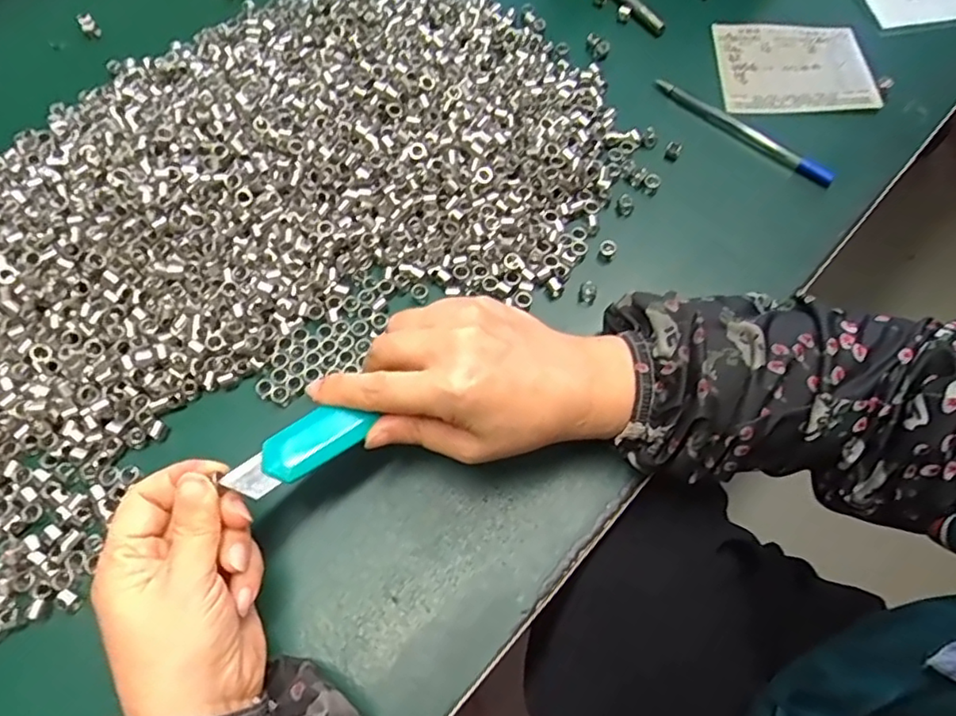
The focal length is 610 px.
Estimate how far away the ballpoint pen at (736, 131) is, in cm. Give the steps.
Edges: (654, 83), (832, 182)
Actual size parallel to the image plane: about 14.2 cm
Size in the image = sqrt((832 - 654)^2 + (182 - 83)^2) = 204 px
Depth = focal length * actual size / size in the image = 610 * 14.2 / 204 = 42.5 cm
